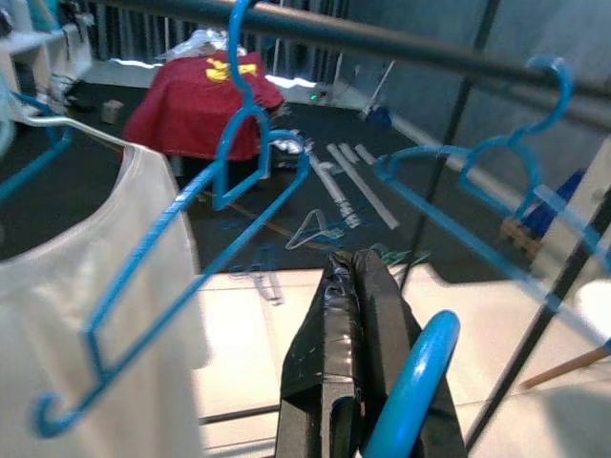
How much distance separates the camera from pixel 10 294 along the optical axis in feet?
0.781

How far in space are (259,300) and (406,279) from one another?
1.889 feet

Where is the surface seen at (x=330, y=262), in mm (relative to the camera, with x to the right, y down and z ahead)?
(6, 9, 101)

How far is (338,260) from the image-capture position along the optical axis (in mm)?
99

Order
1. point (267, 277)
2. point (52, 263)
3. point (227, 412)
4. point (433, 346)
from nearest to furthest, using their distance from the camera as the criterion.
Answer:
point (433, 346)
point (52, 263)
point (227, 412)
point (267, 277)

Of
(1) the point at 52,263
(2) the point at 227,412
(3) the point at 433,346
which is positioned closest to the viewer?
(3) the point at 433,346

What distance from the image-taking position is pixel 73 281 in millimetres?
276

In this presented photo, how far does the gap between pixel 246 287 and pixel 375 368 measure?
1241mm

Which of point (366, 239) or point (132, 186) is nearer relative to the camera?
point (132, 186)

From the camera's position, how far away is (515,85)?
12.74 inches

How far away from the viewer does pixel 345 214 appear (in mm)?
1761

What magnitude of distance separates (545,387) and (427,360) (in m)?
1.346

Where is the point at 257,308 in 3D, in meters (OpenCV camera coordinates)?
(-0.160, 0.253, 1.208)

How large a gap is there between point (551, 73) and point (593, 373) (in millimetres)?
1278

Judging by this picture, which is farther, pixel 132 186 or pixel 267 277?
pixel 267 277

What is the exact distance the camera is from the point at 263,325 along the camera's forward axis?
115.4 cm

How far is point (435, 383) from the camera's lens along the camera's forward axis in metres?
0.060

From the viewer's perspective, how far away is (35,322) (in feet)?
0.829

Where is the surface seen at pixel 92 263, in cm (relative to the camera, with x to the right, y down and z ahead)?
(-16.4, 2.7, 29.1)

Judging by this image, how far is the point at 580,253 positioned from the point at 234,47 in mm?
456

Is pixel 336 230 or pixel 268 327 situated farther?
pixel 336 230

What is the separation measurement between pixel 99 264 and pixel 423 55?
29.0 centimetres

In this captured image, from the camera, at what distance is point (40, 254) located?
0.256 metres
